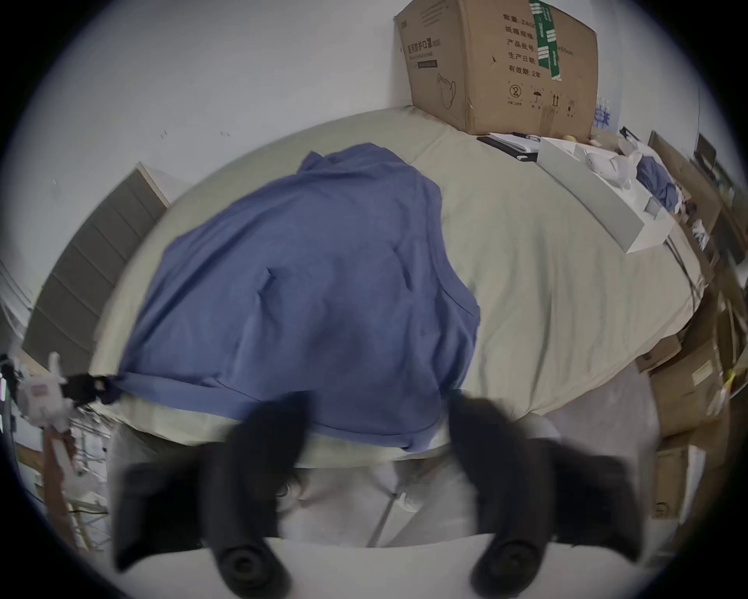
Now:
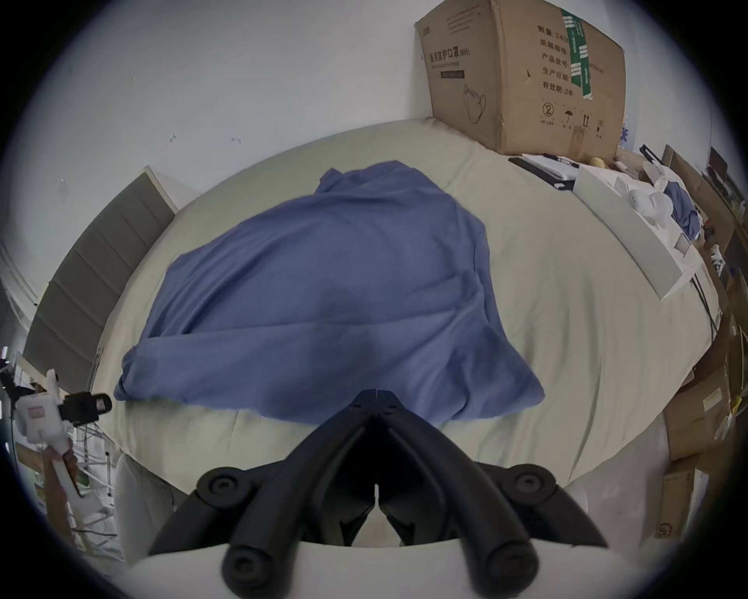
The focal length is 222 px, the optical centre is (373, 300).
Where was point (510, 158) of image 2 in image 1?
[478, 137]
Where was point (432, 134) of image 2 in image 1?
[409, 120]
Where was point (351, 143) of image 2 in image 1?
[333, 131]
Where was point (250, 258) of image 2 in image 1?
[239, 228]
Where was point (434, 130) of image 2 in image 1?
[412, 116]
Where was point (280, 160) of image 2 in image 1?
[267, 149]
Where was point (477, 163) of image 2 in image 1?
[445, 142]
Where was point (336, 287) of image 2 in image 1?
[311, 243]
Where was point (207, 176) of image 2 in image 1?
[197, 168]
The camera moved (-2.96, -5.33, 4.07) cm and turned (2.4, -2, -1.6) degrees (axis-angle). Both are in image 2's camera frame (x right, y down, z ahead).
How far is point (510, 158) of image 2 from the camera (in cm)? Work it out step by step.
Same point in image 1: (478, 137)
Lens distortion: too large to triangulate
Estimated depth ~ 39.1 cm
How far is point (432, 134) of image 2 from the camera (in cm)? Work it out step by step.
Same point in image 1: (409, 120)
Lens distortion: too large to triangulate
Estimated depth ~ 56.0 cm
